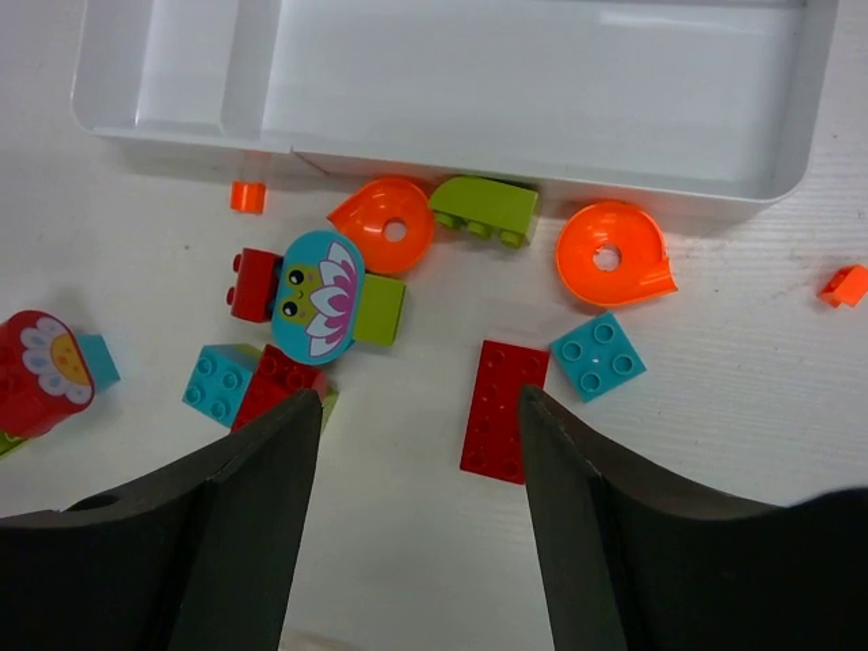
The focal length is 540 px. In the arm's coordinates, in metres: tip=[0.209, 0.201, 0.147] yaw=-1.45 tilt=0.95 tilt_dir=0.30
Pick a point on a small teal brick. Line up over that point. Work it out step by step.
Small teal brick: at (598, 358)
Going straight down, the gripper lands at: (484, 381)
Offset right in the image ≈ 0.053 m
Offset up in the image ≈ 0.010 m
Image right, in the arm's axes = (cos(yaw), sin(yaw)) = (cos(-1.45), sin(-1.45)) = (0.121, -0.993)
Image up, in the arm's axes = (-sin(yaw), cos(yaw)) = (0.993, 0.121)
Move = offset right × image right + offset up × image up = 0.053 × (0.121, -0.993) + 0.010 × (0.993, 0.121) = (0.016, -0.051) m
Goal = tip + move = (0.209, 0.201) + (0.016, -0.051) = (0.225, 0.150) m
Length of the move = √(0.016² + (-0.051)²) = 0.053 m
Already lined up (within 0.02 m)? 0.053 ≥ 0.02, so no
